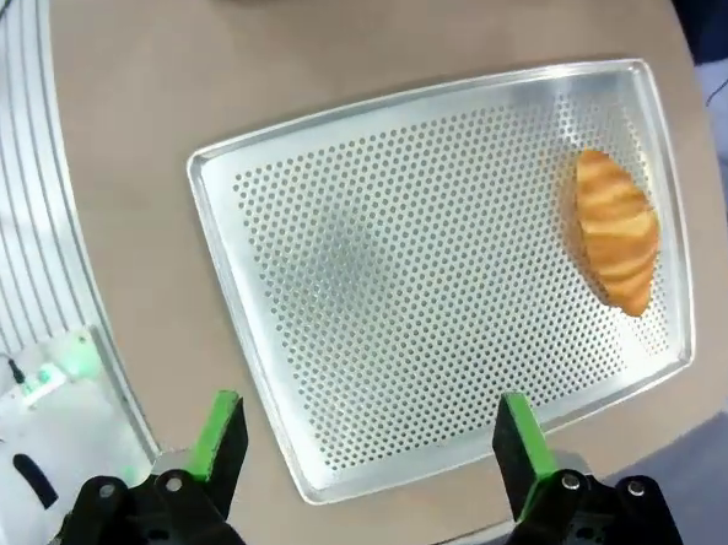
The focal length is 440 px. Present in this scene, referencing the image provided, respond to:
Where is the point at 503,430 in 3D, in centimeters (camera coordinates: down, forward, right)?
(4.7, 12.2, 4.2)

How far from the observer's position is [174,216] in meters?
0.322

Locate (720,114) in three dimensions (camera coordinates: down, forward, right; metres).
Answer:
(-0.615, 1.238, 1.369)

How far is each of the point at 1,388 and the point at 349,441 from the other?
1.541 feet

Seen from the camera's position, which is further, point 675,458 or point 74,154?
point 675,458

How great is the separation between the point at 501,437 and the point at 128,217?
1.033 feet

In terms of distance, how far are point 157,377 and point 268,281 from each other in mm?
129

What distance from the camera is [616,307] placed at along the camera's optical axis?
339 mm

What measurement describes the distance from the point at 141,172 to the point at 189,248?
0.073 m

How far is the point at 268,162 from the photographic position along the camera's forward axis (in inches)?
12.58

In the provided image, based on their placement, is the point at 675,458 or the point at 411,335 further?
the point at 675,458

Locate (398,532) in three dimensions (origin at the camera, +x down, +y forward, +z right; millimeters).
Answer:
(249, 376, 32)

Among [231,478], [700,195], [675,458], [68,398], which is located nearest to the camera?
[231,478]

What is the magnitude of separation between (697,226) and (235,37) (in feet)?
1.501

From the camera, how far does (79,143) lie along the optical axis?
30.6 cm

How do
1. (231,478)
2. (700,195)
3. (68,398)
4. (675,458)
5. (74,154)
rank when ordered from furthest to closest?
(675,458), (68,398), (700,195), (74,154), (231,478)

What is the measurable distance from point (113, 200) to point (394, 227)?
0.226m

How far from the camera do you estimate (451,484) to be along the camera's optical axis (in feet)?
1.218

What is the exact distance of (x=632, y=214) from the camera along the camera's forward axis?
29.6cm

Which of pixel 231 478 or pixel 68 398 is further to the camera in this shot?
pixel 68 398

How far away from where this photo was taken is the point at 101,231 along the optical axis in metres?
0.318

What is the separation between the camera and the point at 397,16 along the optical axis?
31.1cm

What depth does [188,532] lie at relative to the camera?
7.3 centimetres
